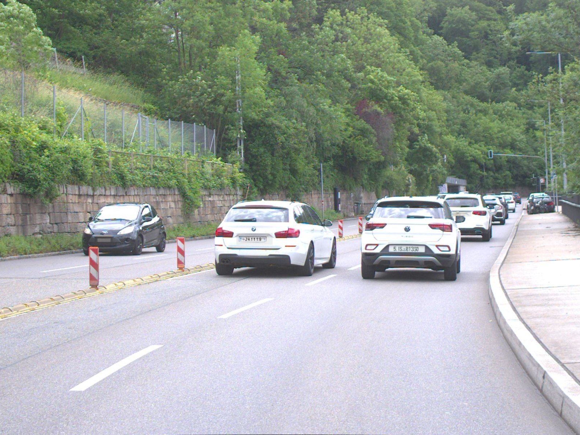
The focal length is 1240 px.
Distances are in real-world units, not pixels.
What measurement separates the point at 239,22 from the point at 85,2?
915cm

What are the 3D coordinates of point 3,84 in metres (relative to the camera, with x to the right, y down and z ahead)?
(-8.73, -4.03, 37.68)

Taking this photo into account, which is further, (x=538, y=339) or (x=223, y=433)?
(x=538, y=339)

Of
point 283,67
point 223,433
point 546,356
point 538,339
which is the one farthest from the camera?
point 283,67

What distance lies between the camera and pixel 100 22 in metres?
66.3

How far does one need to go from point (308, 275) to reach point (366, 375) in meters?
12.6

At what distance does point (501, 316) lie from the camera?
16.0 meters

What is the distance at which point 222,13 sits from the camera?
2492 inches

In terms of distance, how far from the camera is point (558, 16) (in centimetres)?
4534

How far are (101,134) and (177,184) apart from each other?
17.0ft

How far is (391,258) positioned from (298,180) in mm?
46636

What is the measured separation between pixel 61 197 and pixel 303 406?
91.3 ft

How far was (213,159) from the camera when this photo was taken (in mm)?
54017

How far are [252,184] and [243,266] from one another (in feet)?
128

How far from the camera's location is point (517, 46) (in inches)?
1831

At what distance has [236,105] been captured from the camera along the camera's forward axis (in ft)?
208

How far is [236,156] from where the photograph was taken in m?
64.6

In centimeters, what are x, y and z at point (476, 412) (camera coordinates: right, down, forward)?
(134, 140, 896)

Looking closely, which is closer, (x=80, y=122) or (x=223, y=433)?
(x=223, y=433)

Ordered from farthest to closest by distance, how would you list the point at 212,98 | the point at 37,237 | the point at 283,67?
the point at 283,67, the point at 212,98, the point at 37,237

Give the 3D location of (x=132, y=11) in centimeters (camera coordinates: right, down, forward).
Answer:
(-940, -1224, 7419)

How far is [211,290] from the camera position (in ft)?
66.7

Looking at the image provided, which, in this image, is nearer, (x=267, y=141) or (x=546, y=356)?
(x=546, y=356)
